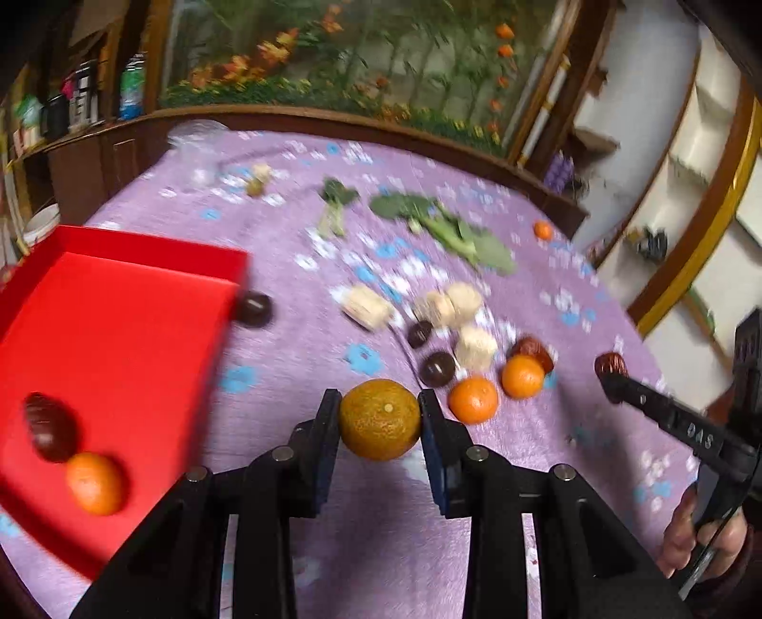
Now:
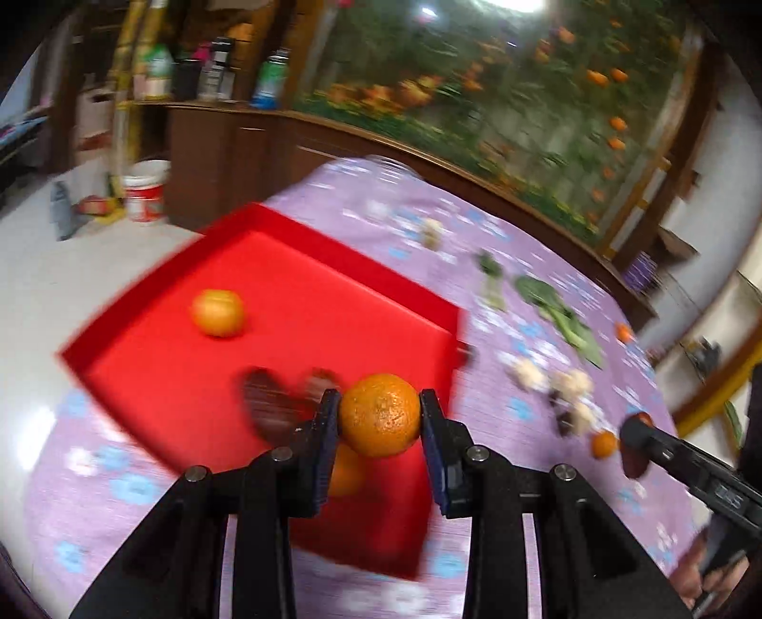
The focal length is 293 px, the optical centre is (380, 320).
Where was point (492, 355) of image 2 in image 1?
[317, 296]
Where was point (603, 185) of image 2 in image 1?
[499, 95]
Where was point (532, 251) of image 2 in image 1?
[412, 167]
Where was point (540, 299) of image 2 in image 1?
[407, 213]
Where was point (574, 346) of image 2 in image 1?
[463, 255]
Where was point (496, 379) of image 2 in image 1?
[320, 326]
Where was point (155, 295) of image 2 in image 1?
out of view
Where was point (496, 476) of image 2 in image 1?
on the gripper
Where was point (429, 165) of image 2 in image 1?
[303, 118]
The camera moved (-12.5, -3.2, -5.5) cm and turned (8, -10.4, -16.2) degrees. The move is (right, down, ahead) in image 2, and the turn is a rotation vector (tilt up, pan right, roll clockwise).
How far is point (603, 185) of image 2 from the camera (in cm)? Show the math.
In image 1: (499, 95)
Lens distortion: too large to triangulate
Estimated depth ~ 108.7 cm
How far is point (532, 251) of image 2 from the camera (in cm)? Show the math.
In image 1: (412, 167)
Lens distortion: too large to triangulate
Estimated depth ~ 62.4 cm
